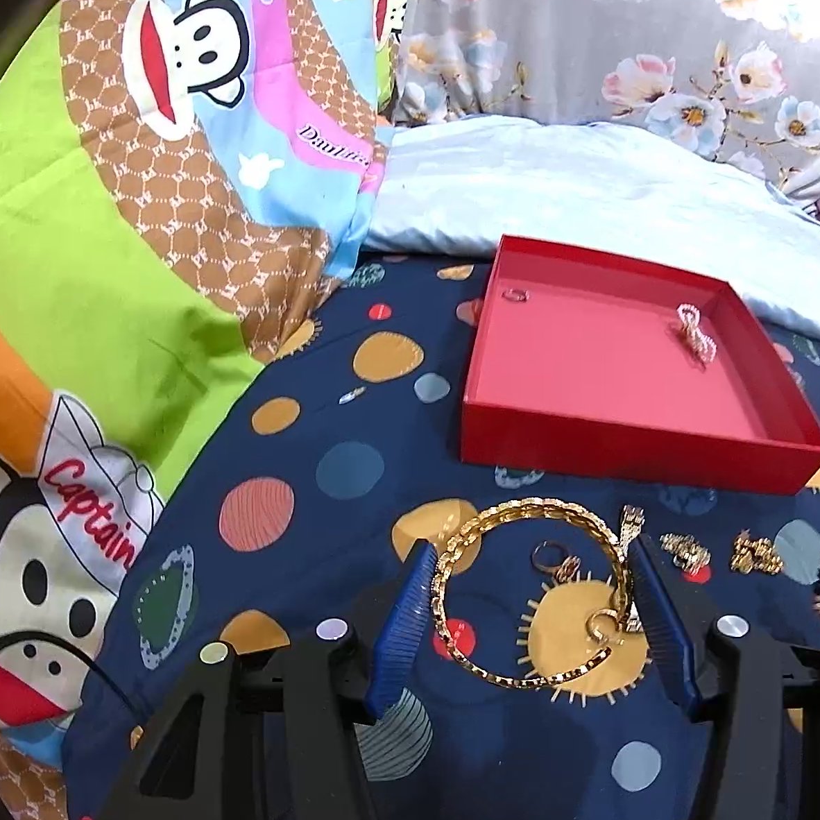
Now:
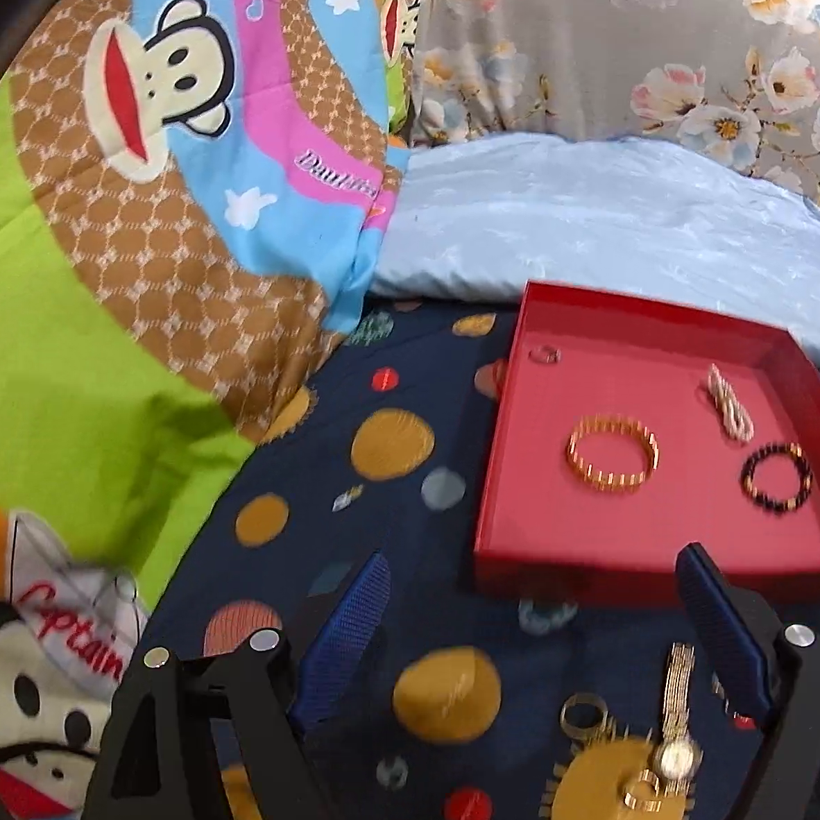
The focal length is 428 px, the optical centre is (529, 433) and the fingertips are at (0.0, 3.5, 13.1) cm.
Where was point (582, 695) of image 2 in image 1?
[550, 539]
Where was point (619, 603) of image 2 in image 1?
[579, 471]
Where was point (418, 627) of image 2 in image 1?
[412, 485]
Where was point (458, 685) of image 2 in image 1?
[445, 525]
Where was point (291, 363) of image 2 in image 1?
[298, 298]
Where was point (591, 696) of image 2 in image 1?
[558, 540]
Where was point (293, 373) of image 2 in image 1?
[299, 307]
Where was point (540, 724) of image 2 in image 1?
[515, 562]
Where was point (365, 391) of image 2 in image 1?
[363, 320]
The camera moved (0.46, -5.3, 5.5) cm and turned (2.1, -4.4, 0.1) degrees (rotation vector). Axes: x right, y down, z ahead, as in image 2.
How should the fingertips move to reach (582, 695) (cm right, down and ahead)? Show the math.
In image 1: (550, 539)
Lens distortion: too large to triangulate
Depth by eye ≈ 16.6 cm
Right of the camera ≈ 2.4 cm
Down from the camera ≈ 11.8 cm
Offset = (right, down, depth) - fingertips = (2.4, 11.8, 16.6) - (0.0, 3.5, 13.1) = (2.4, 8.3, 3.5) cm
Between the fingers? no
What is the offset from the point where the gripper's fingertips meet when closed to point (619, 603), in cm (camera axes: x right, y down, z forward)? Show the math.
In image 1: (579, 471)
Lens distortion: too large to triangulate
Depth by eye ≈ 19.2 cm
Right of the camera ≈ 4.4 cm
Down from the camera ≈ 8.2 cm
Offset = (right, down, depth) - fingertips = (4.4, 8.2, 19.2) - (0.0, 3.5, 13.1) = (4.4, 4.7, 6.1) cm
Between the fingers? no
